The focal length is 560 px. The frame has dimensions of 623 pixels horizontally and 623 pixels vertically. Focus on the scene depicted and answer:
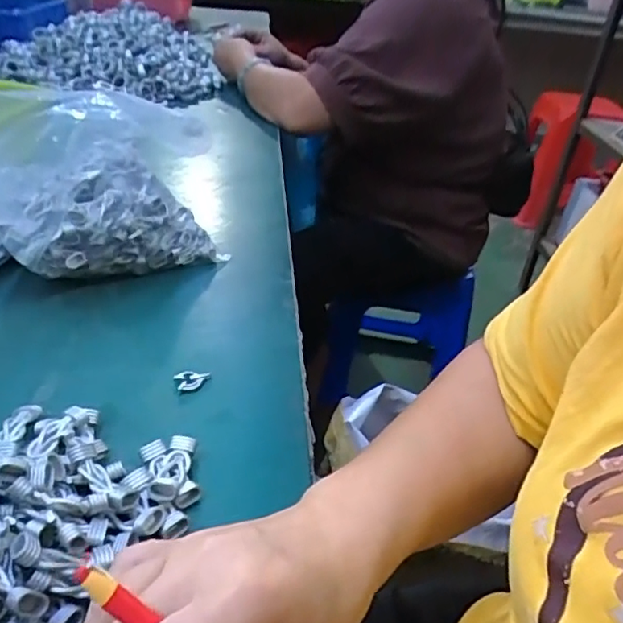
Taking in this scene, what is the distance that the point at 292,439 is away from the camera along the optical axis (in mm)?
354

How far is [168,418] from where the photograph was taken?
1.183ft

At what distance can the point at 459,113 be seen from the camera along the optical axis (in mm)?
819

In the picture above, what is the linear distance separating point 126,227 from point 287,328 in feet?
0.487

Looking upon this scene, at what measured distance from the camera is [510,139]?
38.42 inches

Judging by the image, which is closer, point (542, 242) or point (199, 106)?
point (199, 106)

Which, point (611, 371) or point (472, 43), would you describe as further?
point (472, 43)

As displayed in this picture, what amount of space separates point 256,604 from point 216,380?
0.210m

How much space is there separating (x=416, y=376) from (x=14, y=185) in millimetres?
1151

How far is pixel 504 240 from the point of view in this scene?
1.879 metres

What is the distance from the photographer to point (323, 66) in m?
0.729

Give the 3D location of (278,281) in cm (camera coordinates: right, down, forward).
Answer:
(-2.9, -2.7, 50.8)

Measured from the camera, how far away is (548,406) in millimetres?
293

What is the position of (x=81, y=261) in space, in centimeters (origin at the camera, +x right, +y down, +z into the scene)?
(-17.8, -3.8, 43.8)

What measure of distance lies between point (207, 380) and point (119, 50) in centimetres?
69.0

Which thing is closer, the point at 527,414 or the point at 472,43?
the point at 527,414

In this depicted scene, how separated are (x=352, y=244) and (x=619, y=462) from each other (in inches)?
33.85

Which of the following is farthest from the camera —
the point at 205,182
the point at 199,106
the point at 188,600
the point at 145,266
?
the point at 199,106

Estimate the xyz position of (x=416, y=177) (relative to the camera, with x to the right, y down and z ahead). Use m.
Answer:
(0.160, -0.205, 0.862)

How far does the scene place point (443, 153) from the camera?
0.848m

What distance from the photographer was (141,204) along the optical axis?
1.509 ft

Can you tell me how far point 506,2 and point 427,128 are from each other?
31.0 cm

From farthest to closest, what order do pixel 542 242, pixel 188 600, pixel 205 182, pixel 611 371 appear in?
pixel 542 242, pixel 205 182, pixel 611 371, pixel 188 600
